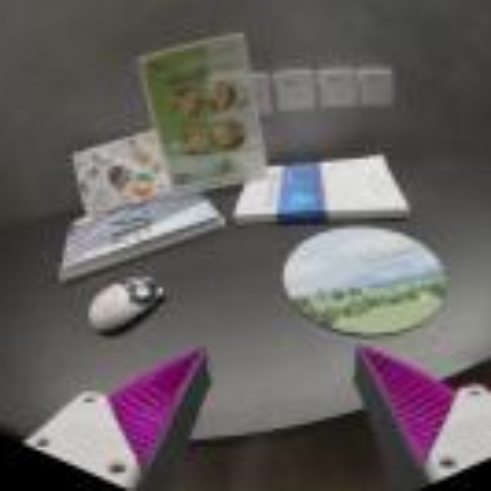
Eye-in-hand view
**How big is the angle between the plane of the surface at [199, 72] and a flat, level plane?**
89°

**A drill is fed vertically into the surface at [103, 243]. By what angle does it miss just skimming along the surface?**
87°

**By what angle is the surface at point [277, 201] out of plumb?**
88°

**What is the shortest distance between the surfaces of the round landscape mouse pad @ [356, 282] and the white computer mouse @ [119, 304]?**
15.7 cm

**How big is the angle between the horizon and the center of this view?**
32°

